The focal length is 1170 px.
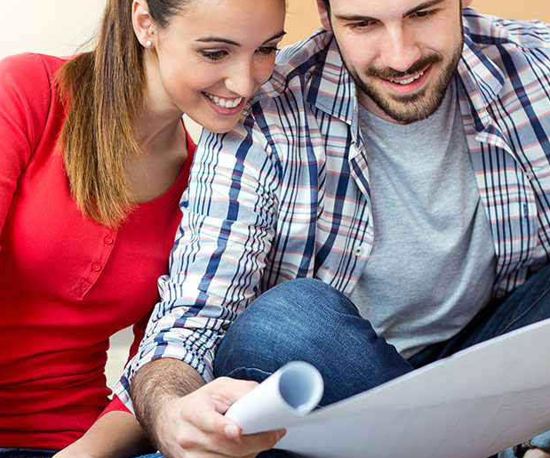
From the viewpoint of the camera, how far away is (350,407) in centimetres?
81

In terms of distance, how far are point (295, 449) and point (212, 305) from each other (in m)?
0.24

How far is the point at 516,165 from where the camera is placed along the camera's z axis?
1.27 m

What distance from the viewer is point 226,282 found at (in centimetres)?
115

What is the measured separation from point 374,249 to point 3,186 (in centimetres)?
39

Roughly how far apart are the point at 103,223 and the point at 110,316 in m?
0.10

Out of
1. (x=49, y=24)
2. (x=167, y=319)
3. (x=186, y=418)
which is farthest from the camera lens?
(x=49, y=24)

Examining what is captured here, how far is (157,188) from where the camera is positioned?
1246mm

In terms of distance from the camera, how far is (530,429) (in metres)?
1.01

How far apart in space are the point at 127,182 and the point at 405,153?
31 centimetres

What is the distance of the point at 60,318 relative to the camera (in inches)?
47.6

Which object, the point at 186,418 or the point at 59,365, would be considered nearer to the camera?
the point at 186,418

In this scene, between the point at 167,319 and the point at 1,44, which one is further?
the point at 1,44

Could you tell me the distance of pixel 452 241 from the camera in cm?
126

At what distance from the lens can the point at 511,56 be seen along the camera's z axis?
129 centimetres

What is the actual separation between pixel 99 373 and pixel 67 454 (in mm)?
207

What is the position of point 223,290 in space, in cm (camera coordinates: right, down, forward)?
(-5, 6, 115)

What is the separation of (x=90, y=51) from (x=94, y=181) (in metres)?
0.17

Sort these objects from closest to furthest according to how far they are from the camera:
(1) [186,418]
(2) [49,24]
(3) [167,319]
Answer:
(1) [186,418] → (3) [167,319] → (2) [49,24]

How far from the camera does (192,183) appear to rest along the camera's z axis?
1.19 m

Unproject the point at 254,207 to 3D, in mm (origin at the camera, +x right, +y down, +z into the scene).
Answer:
(-20, -21, 1165)

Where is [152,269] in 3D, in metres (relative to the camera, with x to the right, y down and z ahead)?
(-0.13, 0.04, 1.22)

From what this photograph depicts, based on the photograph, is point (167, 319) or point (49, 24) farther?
point (49, 24)
